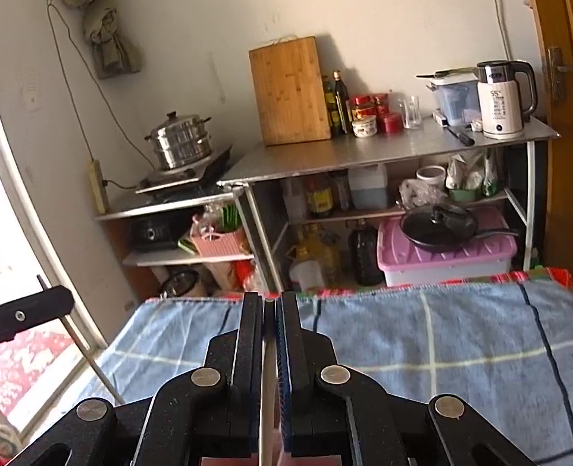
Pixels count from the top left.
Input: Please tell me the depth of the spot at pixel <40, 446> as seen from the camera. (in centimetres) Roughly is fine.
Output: approx. 5 cm
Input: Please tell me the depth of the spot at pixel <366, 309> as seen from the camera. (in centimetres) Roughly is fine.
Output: approx. 55 cm
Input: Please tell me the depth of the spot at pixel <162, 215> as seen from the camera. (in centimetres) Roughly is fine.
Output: approx. 157 cm
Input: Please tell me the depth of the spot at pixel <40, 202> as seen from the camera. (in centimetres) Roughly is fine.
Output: approx. 121 cm
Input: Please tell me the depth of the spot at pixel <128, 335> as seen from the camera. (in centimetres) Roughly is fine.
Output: approx. 63 cm
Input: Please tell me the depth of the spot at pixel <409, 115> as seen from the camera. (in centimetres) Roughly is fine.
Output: approx. 137 cm
